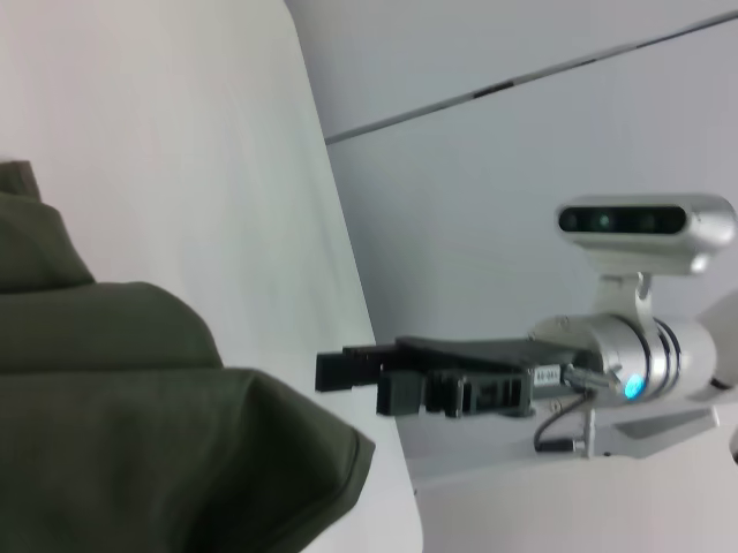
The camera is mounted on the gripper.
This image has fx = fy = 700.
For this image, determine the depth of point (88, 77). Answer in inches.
13.7 in

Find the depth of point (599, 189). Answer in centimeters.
69.1 cm

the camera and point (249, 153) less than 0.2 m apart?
No

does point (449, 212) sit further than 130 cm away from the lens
No

